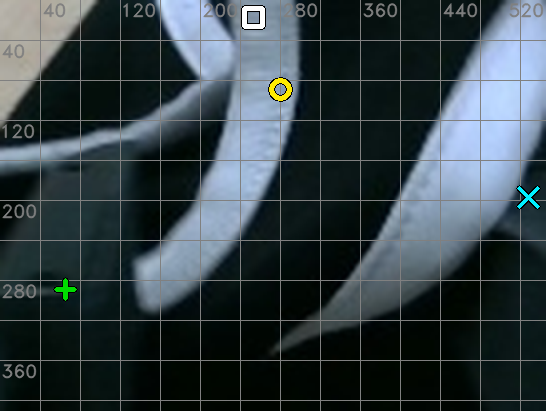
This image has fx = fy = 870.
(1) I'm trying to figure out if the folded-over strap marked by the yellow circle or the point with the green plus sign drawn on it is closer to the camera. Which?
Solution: point with the green plus sign drawn on it
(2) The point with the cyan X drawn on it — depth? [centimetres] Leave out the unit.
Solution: 9.4
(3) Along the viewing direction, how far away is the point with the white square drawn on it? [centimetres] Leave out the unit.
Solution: 10.8
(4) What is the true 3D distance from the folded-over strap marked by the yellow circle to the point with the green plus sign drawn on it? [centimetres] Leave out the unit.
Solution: 4.1
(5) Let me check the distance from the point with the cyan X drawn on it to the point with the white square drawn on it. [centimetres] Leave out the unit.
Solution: 4.0
